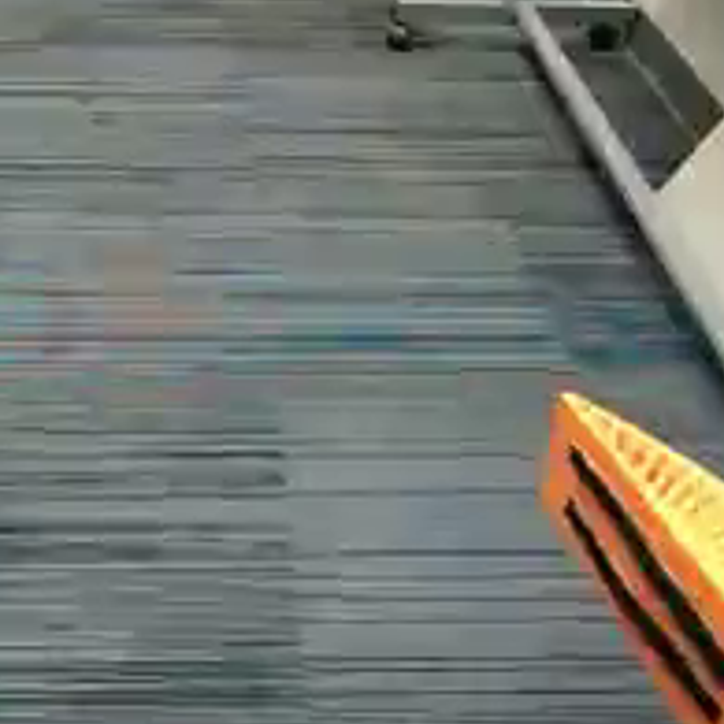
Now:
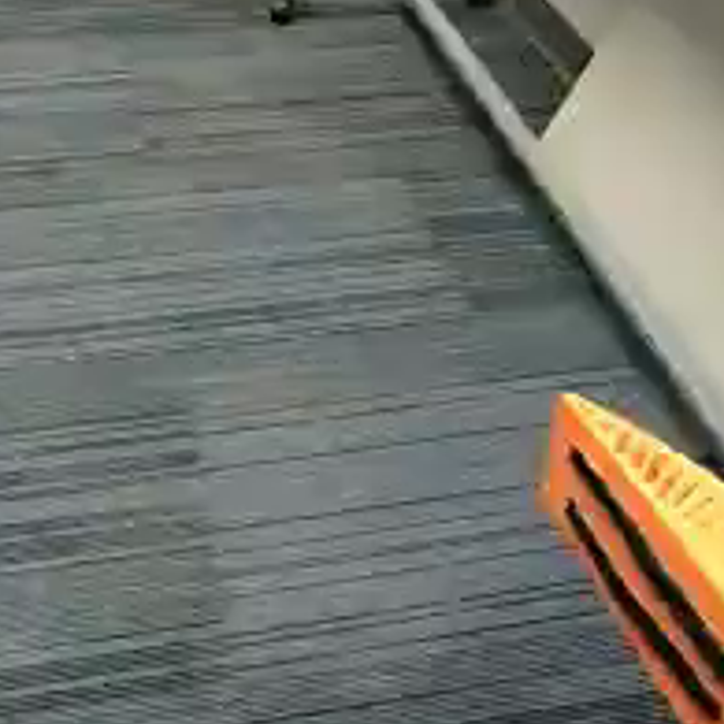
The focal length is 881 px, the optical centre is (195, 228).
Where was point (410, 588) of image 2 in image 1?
[486, 638]
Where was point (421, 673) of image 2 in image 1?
out of view
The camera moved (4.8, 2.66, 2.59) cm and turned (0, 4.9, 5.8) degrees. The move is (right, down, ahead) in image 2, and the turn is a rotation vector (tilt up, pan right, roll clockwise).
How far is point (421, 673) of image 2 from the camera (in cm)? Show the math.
Same point in image 1: out of view, so can't triangulate
Estimated depth ≈ 95.4 cm
